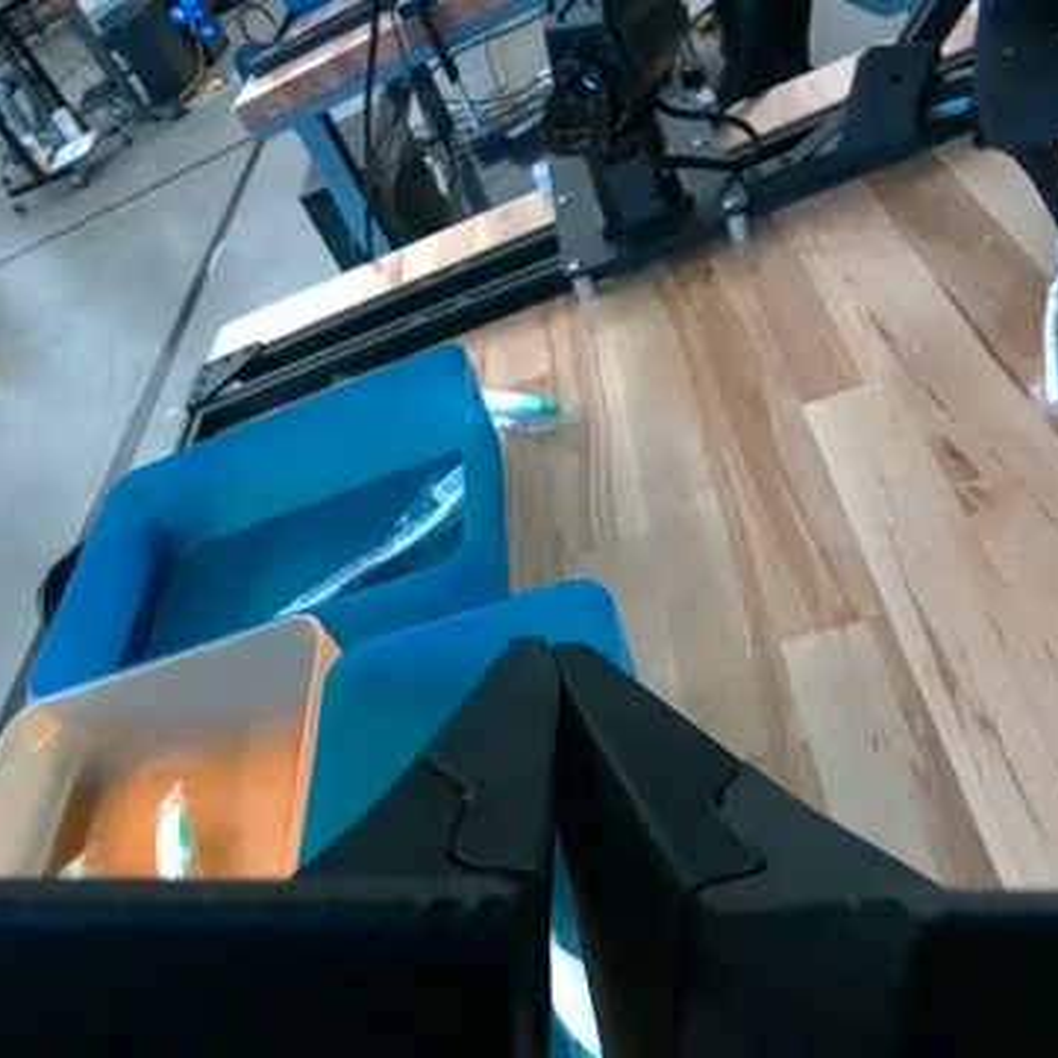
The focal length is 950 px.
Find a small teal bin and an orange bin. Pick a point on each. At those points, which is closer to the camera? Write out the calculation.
Small teal bin: at (242, 515), depth: about 63.1 cm
Orange bin: at (198, 721), depth: about 48.3 cm
Comparison: 48.3 < 63.1
Closer: orange bin
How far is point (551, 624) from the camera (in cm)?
38.5
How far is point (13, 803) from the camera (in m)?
0.471
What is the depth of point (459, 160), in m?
2.517
